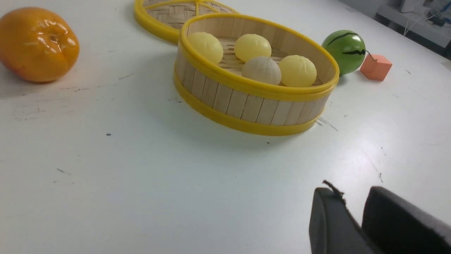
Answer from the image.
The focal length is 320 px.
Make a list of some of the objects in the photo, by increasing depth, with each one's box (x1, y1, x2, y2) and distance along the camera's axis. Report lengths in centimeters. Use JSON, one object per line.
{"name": "orange tomato", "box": [0, 7, 79, 82], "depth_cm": 32.4}
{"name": "bamboo steamer basket", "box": [173, 13, 339, 136], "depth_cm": 36.7}
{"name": "yellow bun", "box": [187, 32, 223, 64], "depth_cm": 40.8}
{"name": "yellow bun", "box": [279, 55, 317, 87], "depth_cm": 42.5}
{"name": "yellow bun", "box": [234, 34, 272, 62], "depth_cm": 45.6}
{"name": "green striped watermelon", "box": [322, 30, 366, 75], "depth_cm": 52.8}
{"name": "bamboo steamer basket", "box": [134, 0, 236, 44], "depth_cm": 53.7}
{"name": "orange block", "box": [360, 54, 393, 81], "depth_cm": 58.5}

